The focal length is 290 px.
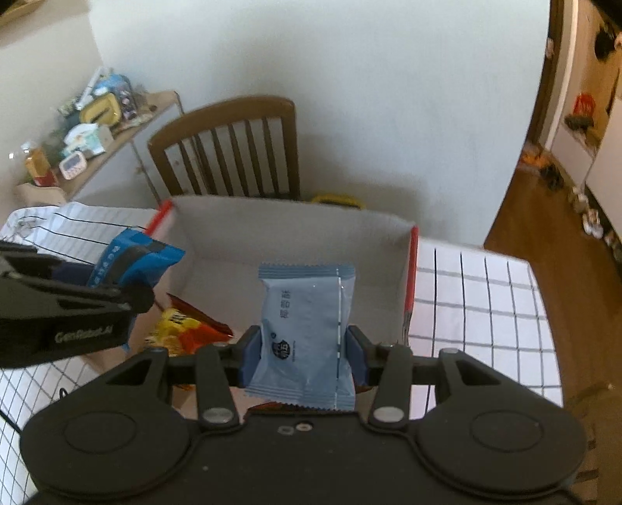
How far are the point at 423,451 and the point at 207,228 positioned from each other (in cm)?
33.2

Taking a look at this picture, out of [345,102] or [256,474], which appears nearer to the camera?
[256,474]

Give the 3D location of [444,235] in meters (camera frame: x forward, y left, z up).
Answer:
(1.198, -0.631, 0.130)

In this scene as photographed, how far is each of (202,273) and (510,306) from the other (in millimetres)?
406

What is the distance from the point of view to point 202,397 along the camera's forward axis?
0.205 ft

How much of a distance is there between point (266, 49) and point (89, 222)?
0.72 metres

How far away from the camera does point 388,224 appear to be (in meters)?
0.26

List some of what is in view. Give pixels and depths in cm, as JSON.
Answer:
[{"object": "pale blue snack packet", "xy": [305, 330], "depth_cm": 13.6}]

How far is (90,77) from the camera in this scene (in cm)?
72.2

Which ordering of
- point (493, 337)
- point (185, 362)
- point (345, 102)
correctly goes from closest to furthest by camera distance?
point (185, 362) < point (493, 337) < point (345, 102)

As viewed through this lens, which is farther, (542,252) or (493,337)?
(542,252)

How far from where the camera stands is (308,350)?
0.435 feet

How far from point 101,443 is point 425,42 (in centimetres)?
97.4

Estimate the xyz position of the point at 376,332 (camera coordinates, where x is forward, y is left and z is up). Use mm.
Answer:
(302, -78, -73)

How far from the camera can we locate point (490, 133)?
77.2 cm

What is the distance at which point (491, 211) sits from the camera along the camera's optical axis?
102.6cm

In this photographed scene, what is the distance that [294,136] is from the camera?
0.82m

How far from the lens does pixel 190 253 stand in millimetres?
367
